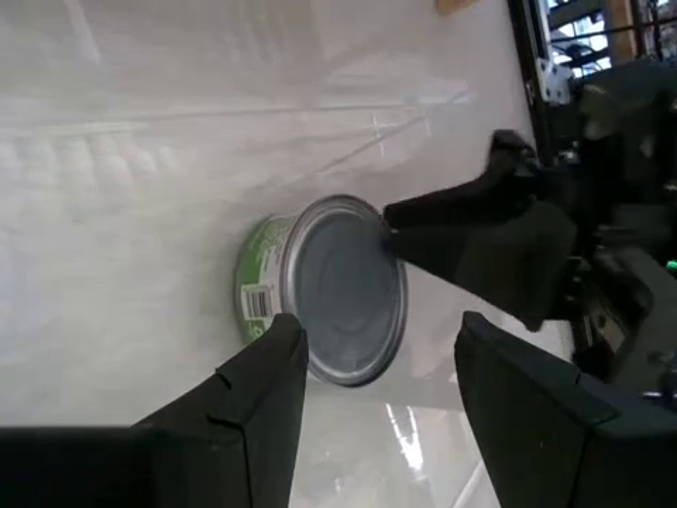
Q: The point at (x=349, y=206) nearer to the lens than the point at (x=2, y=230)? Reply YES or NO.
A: NO
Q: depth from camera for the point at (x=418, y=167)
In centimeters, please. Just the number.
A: 33.8
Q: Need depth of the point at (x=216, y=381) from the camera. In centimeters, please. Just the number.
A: 7.1
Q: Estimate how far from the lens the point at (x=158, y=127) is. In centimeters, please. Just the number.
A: 18.4
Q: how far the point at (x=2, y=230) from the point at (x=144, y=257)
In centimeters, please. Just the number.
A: 4.6
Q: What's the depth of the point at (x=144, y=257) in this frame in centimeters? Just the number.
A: 17.3
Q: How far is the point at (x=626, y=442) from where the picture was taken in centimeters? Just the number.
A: 5.0
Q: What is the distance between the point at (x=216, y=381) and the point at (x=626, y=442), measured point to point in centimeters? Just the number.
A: 5.6
